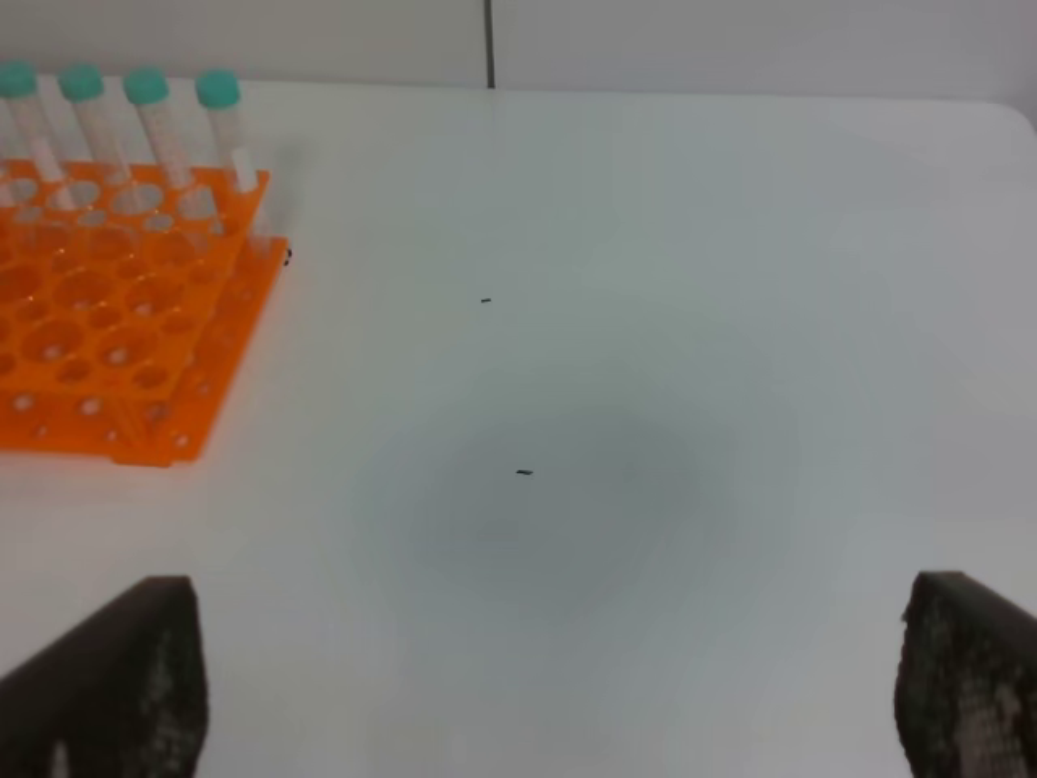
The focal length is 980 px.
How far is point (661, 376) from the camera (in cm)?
50.7
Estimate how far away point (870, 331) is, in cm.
52.6
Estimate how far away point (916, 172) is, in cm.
61.5
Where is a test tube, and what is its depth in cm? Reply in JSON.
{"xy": [20, 93], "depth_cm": 50.3}
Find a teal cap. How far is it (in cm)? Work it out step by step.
Pixel: (146, 88)
Edges: (125, 93), (166, 79)
Apparent size = sqrt((166 - 125)**2 + (93 - 79)**2) = 43 px
Actual size ~ 2.1 cm
Depth = focal length * actual size / apparent size = 980 * 2.1 / 43 = 47.9 cm
